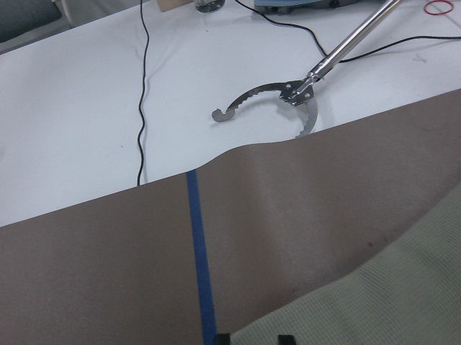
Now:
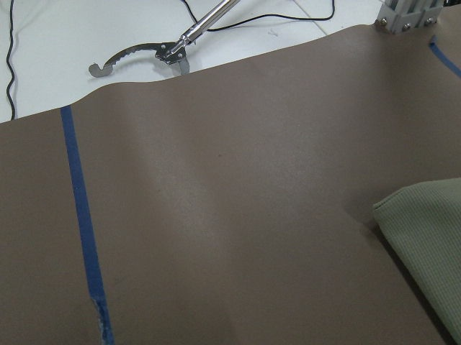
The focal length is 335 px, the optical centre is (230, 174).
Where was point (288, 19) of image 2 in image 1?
[439, 40]
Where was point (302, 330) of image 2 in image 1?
out of view
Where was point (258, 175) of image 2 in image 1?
[430, 281]
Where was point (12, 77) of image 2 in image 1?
[143, 124]
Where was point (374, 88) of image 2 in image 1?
out of view
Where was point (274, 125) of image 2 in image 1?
[447, 205]
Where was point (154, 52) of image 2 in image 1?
[278, 92]
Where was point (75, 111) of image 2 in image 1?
[200, 177]
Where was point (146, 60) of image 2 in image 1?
[269, 101]
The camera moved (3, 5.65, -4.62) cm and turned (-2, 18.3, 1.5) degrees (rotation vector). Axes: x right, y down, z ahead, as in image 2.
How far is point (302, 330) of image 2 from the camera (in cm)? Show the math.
In image 1: out of view, so can't triangulate
Depth ≈ 21.6 cm
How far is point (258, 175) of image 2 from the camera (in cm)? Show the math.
In image 1: (430, 281)
Lens distortion: small
With the camera's turn undone = (430, 281) rotated by (2, -18.3, -1.5) degrees = (305, 253)
Disparity in y = 253 - 175 = 78 px
Pixels from centre = 253 - 174 = 79 px
Depth = (focal length · move down - pixels from centre · move ahead) / disparity = (335 · 5.65 - 79 · (-4.62)) / 78 = (1892.75 - (-364.98)) / 78 = 2257.73 / 78 = 28.9 cm
